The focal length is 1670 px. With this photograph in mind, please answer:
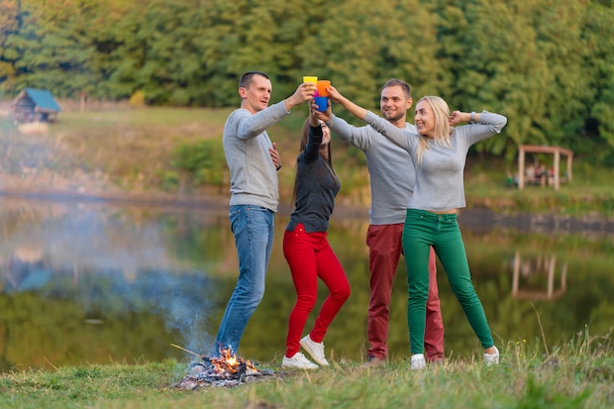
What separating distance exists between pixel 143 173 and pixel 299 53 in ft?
21.5

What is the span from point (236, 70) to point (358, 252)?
107ft

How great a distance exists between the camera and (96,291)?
2199 cm

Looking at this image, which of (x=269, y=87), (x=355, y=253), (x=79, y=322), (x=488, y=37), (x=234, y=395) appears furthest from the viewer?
(x=488, y=37)

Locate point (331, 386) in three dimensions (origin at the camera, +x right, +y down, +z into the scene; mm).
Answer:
(100, 754, 6928)

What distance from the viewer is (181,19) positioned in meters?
68.5

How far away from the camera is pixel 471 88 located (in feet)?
163

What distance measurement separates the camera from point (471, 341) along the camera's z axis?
17504mm

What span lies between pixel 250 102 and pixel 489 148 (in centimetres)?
4297

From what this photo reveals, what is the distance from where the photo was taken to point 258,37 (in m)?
64.2

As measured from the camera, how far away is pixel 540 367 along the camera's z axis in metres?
7.77

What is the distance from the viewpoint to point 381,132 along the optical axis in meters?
9.33

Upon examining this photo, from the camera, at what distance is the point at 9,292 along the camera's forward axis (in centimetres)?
2120

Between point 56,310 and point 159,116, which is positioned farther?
point 159,116

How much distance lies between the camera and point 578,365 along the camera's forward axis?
25.8 ft

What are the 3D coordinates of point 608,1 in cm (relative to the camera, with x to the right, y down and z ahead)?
(1030, -694, 5717)

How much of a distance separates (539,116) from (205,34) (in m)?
18.7

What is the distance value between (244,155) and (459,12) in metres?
43.2

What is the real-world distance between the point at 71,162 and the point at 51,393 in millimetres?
48160

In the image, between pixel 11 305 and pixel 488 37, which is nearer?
pixel 11 305

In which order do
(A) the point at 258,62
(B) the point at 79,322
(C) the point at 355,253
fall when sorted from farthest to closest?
(A) the point at 258,62
(C) the point at 355,253
(B) the point at 79,322

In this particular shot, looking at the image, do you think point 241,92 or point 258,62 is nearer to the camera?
point 241,92

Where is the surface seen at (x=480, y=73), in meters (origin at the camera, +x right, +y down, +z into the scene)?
(5.32, -4.00, 51.20)
